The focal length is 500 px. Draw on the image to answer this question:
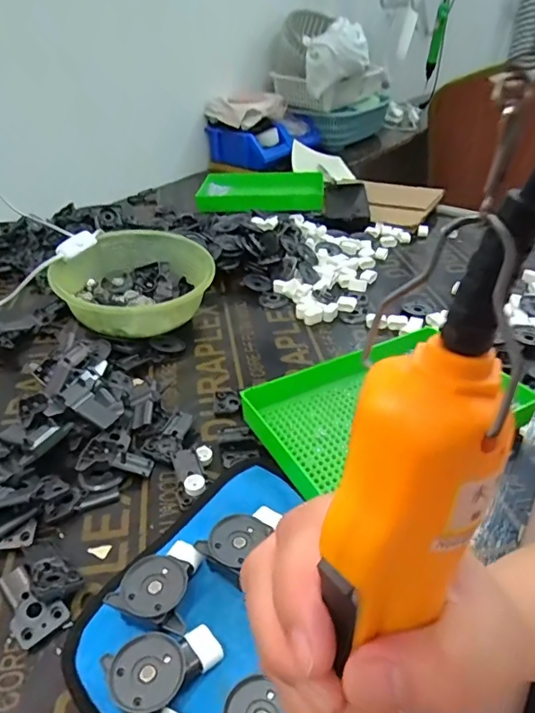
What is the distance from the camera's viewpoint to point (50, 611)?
13.50 inches

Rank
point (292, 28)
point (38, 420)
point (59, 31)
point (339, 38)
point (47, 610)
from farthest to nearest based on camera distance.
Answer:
point (59, 31) > point (292, 28) > point (339, 38) > point (38, 420) > point (47, 610)

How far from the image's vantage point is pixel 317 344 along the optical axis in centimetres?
61.7

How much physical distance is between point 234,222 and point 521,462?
1.760 ft

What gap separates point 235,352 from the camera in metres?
0.593

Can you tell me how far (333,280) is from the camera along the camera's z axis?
2.402ft

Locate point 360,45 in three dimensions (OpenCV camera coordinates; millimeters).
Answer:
(213, -712, 1155)

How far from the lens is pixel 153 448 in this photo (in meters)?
0.467

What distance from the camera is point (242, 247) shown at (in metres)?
0.736

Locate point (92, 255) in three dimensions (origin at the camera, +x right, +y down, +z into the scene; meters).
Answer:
(-0.228, -0.132, 0.660)

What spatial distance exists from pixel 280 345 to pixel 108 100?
120.0cm

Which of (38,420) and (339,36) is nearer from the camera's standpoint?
(38,420)

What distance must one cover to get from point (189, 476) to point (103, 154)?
53.54 inches

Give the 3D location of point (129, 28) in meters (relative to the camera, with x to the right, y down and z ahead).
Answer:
(-0.365, -0.868, 1.335)

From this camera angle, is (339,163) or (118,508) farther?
(339,163)

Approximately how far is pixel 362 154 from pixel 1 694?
1.346 metres

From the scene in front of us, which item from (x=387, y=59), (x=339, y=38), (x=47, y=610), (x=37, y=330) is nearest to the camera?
(x=47, y=610)

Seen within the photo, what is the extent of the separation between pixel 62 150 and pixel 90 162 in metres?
0.107

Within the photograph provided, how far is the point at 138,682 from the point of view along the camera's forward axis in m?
0.287

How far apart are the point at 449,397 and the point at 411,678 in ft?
0.248

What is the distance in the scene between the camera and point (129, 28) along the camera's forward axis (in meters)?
1.335

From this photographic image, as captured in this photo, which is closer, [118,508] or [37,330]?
[118,508]

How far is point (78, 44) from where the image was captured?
55.33 inches
